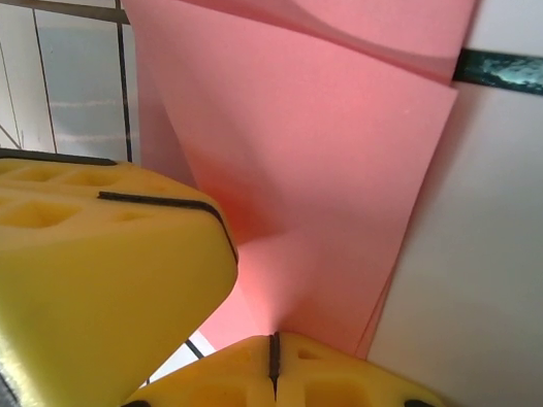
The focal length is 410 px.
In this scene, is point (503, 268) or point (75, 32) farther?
point (75, 32)

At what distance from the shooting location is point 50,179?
0.276 ft

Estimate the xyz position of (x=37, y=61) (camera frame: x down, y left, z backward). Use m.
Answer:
(-0.072, 0.119, -0.204)

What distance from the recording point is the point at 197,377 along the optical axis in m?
0.07

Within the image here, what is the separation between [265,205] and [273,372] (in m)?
0.03

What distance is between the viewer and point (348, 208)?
0.07 m

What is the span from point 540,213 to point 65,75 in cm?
18.4

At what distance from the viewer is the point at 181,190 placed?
80mm

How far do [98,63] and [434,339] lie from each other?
13.7 cm

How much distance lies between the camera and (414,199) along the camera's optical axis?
0.200 feet

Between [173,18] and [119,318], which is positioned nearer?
[119,318]

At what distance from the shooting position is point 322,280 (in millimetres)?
80

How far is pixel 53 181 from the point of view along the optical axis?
82 millimetres

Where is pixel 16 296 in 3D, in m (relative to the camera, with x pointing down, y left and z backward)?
(0.012, 0.033, -0.051)

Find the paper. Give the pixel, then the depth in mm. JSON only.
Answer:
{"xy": [319, 162], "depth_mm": 73}

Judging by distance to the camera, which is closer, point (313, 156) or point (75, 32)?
point (313, 156)

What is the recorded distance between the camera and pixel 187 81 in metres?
0.10
